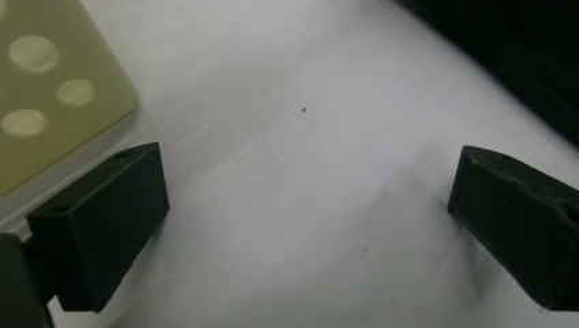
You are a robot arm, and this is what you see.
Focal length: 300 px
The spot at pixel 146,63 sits 5 inches from the camera.
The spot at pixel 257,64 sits 5 inches from the camera.
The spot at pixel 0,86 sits 3 inches from the camera.
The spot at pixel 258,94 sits 4 inches from the camera.
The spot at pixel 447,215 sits 4 inches from the camera.
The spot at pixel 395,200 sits 4 inches from the camera.
